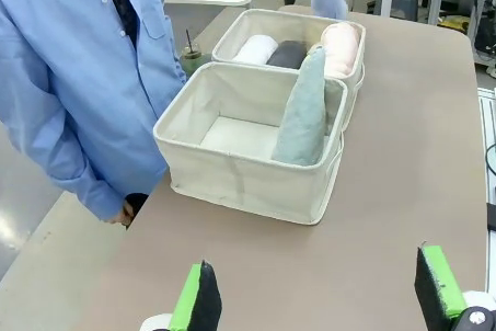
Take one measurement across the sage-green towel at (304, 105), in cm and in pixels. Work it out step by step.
Actual size ≈ 6.5 cm
Edges: (288, 101), (325, 111)
Size in pixels = √((325 − 288)² + (111 − 101)²) = 38 px
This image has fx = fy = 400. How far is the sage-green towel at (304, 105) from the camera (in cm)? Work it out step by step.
Distance from the camera = focal length × actual size ÷ size in pixels = 400 × 6.5 ÷ 38 = 68.4 cm
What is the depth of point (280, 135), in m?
0.65
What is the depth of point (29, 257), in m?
1.58
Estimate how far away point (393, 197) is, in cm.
67.2
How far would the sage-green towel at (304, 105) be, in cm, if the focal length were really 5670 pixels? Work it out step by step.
Distance from the camera = focal length × actual size ÷ size in pixels = 5670 × 6.5 ÷ 38 = 969.9 cm
